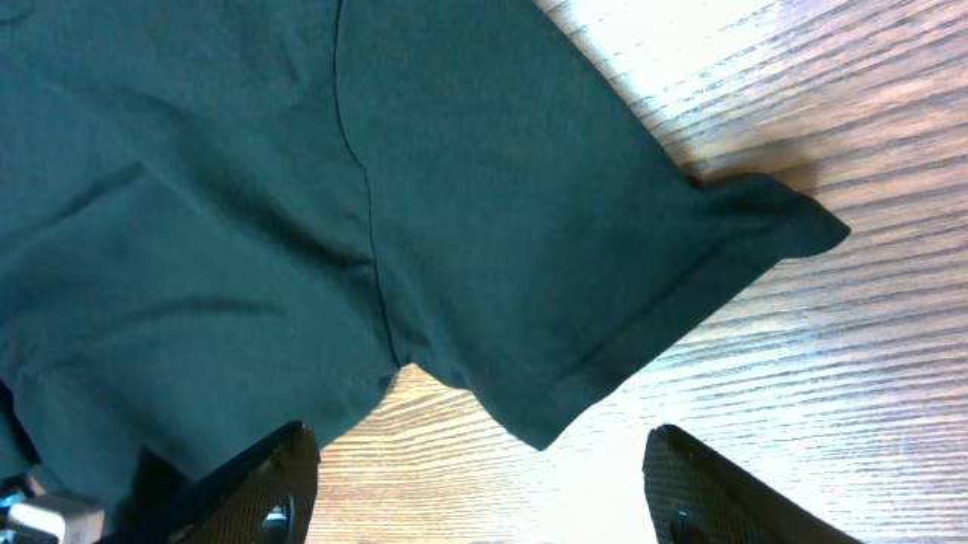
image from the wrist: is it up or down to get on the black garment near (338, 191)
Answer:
up
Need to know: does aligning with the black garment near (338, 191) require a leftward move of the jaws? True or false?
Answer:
true
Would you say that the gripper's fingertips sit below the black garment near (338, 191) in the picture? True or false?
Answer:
true
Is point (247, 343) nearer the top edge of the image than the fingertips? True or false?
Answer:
true
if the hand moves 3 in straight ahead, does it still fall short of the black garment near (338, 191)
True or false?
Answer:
true
